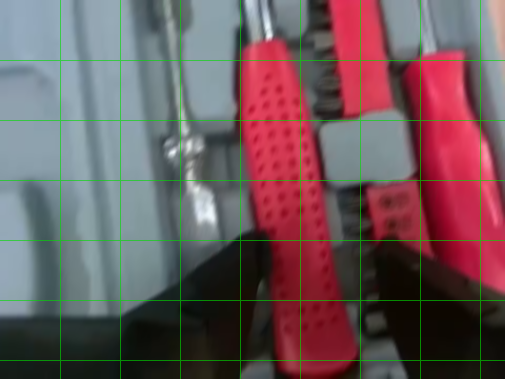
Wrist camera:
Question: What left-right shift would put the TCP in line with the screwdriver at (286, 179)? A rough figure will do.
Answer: 11 mm left

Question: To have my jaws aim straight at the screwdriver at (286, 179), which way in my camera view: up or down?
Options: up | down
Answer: up

